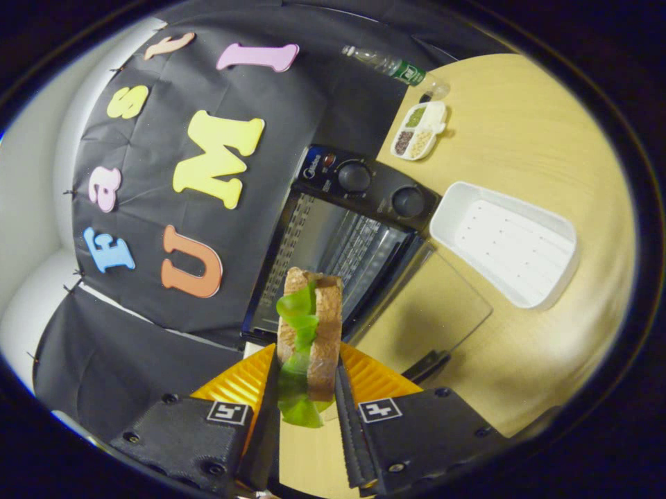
Distance from the spot at pixel column 303, row 371 to the spot at pixel column 385, row 165 in cm?
Answer: 22.8 cm.
Please verify whether the lens is less than 30 cm from the electric oven near column 356, row 208. Reply YES or NO.
Answer: YES.
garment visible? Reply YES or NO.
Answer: NO.
please estimate depth for the spot at pixel column 107, row 278
Give it in cm.
Answer: 64.5 cm.
Estimate how far from the lens the sandwich is. Give it in cm.
Answer: 10.5 cm.
